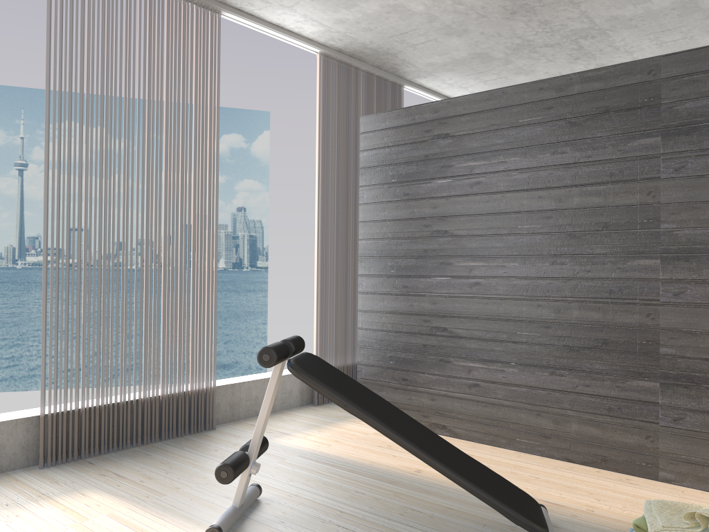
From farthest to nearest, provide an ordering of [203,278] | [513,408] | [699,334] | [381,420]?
[203,278]
[513,408]
[699,334]
[381,420]

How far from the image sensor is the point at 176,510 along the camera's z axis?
8.65 ft

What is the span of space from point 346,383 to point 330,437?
1456 millimetres

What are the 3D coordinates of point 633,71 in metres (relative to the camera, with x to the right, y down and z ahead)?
(1.45, -1.01, 3.18)

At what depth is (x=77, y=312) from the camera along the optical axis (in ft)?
10.8

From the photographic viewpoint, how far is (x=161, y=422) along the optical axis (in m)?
3.71

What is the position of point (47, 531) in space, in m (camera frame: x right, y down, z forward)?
(-1.21, 1.04, 2.41)

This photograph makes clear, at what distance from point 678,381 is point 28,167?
32.4 meters

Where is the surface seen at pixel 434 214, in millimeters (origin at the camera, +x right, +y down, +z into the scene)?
(516, -333, 3965)

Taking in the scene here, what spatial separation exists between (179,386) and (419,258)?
5.65 feet

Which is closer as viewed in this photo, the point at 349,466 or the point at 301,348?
the point at 301,348

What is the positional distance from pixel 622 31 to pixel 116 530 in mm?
4390

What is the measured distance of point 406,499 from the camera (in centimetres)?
279

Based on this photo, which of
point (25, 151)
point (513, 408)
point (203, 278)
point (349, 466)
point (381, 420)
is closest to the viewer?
point (381, 420)

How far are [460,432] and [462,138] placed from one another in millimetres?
1834

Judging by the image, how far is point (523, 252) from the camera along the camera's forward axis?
11.7ft

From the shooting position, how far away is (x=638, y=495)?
2.88 metres

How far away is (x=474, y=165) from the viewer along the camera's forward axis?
3.78 meters

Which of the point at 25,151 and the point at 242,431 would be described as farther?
the point at 25,151

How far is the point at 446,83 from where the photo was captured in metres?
5.62

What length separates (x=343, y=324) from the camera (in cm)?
494

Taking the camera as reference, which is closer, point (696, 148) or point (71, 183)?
point (696, 148)

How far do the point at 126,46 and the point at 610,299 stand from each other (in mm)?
3033
